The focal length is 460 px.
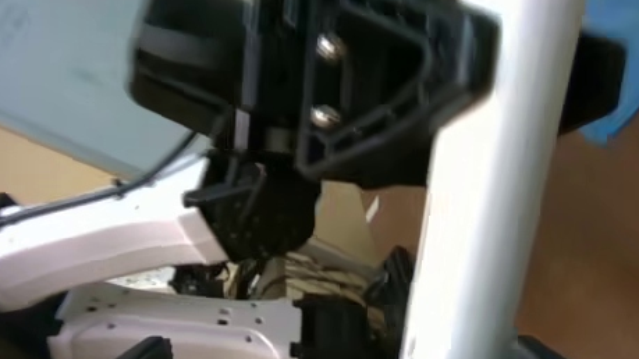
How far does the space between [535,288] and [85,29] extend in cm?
118.2

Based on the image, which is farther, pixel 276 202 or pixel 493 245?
pixel 276 202

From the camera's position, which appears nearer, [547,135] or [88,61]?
[547,135]

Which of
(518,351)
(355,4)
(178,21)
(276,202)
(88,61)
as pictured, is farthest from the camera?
(88,61)

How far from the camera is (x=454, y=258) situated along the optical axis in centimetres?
9.7

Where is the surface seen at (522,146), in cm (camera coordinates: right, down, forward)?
(4.1, -0.7, 9.0)

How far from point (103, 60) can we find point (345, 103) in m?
1.20

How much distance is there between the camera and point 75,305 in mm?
368

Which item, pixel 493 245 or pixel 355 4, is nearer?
pixel 493 245

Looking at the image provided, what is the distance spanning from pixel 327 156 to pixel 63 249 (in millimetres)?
237

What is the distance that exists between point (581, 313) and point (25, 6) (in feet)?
4.29

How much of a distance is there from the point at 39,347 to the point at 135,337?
0.225ft

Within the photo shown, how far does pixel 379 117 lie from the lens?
0.13 m

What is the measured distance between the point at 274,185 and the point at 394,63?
0.452ft

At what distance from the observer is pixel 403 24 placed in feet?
0.42

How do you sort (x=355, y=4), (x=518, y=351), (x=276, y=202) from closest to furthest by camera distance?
(x=518, y=351), (x=355, y=4), (x=276, y=202)

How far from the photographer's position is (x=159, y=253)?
300 millimetres

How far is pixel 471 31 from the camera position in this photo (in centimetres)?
9.5

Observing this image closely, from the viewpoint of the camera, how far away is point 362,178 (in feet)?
0.51

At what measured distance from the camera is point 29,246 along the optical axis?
30.5cm

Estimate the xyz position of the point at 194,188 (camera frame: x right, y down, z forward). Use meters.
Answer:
(-0.079, 0.006, 0.293)

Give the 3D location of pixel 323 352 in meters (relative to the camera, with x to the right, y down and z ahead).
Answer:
(0.004, 0.141, 0.363)

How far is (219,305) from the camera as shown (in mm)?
388
